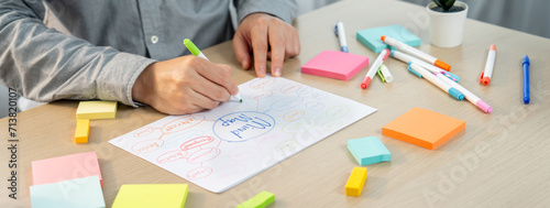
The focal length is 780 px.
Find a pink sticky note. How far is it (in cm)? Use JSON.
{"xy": [66, 168], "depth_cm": 84.6}
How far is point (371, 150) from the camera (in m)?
0.84
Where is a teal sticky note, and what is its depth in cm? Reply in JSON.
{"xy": [386, 31], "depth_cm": 115.6}
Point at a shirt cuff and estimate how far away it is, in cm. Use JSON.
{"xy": [121, 77], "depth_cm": 97.1}
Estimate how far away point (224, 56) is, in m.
1.14
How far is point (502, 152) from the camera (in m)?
0.84
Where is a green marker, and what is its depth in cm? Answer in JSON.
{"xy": [201, 55], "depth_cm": 100.3}
